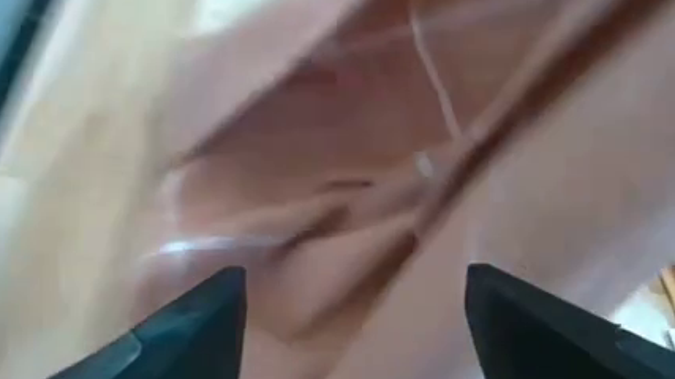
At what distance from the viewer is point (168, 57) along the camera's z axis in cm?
37.5

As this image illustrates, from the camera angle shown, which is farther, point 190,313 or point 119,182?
point 119,182

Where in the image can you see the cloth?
(343, 225)

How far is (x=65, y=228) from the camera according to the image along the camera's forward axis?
0.274 metres

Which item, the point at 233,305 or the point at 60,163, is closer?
the point at 233,305

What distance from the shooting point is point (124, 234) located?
0.938 ft

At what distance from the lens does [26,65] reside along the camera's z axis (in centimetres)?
32.2

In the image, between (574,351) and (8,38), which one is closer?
(574,351)

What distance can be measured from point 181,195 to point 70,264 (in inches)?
2.93

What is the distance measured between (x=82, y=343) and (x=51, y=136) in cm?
13.0

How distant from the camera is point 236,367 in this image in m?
0.093

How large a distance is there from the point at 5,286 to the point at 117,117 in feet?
0.419

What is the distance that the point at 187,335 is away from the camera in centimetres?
7.0

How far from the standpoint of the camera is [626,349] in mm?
70

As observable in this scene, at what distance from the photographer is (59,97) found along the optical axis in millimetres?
318

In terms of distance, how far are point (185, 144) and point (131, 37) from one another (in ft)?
0.360

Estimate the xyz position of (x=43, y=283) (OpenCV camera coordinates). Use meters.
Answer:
(-0.151, 0.048, 0.254)

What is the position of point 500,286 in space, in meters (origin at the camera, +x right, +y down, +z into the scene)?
(0.029, 0.018, 0.094)
